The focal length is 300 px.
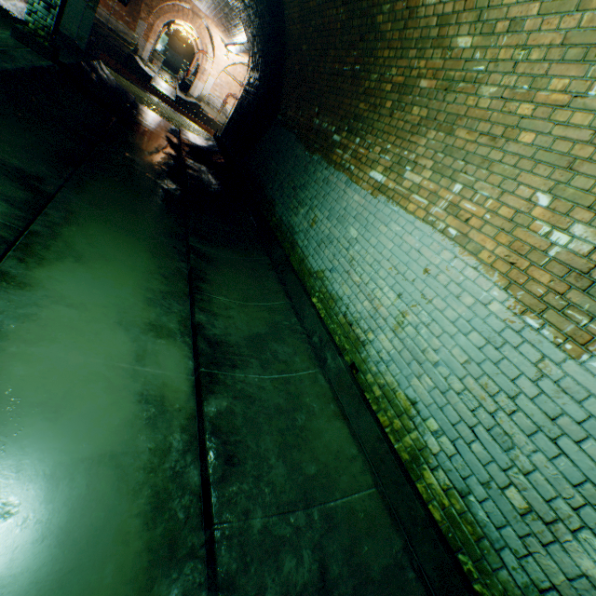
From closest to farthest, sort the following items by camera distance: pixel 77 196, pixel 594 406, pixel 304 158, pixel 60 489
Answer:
pixel 60 489 → pixel 594 406 → pixel 77 196 → pixel 304 158

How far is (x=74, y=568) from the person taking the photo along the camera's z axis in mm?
1457

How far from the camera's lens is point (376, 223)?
146 inches

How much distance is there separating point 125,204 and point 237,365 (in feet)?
10.8

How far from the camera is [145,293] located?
329cm

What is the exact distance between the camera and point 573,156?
2201 millimetres

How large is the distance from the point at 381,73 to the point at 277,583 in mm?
5677

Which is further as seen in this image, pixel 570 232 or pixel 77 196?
pixel 77 196

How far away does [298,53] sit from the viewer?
704 centimetres

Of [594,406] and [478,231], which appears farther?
[478,231]

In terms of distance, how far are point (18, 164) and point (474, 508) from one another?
5.51 metres

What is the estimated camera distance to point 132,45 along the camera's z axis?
802 inches

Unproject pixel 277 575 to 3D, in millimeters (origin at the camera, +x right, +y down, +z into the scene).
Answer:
(-124, 1710, 1840)

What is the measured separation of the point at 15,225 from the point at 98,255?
710 millimetres

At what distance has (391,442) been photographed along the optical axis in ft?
8.78

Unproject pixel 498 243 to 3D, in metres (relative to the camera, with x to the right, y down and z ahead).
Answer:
(1.69, -0.46, 2.50)

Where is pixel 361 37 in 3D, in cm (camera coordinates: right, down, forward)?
(99, -403, 461)

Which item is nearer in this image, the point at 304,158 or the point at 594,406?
the point at 594,406

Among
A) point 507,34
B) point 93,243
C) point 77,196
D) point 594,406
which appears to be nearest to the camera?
point 594,406

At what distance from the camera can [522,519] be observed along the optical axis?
6.17 feet

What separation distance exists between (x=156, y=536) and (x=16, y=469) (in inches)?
33.3

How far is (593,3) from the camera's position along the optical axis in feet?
6.73

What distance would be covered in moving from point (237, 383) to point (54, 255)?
217 centimetres
